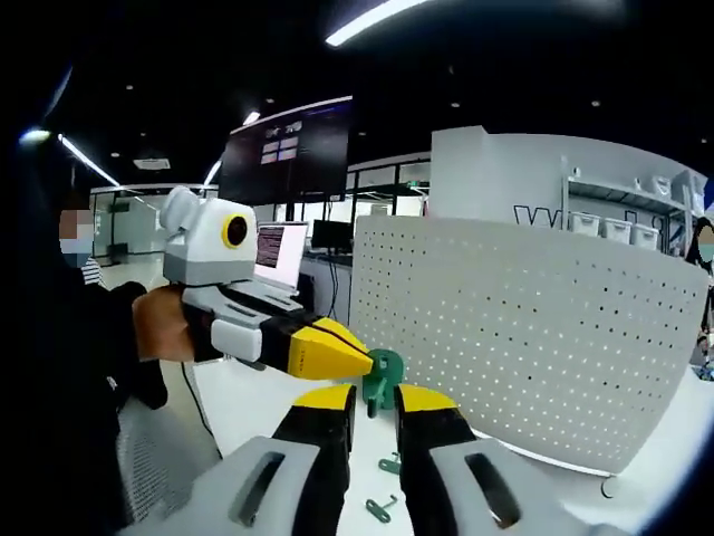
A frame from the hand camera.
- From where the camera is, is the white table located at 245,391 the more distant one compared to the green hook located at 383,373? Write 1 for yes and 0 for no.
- 1
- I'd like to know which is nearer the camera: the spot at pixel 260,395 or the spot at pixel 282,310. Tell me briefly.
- the spot at pixel 282,310
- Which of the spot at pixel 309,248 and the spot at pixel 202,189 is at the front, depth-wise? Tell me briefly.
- The nearer one is the spot at pixel 309,248.
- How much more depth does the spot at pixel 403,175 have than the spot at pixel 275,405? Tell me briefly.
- 349.5 centimeters.
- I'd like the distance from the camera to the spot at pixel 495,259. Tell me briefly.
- About 31.4 centimeters.
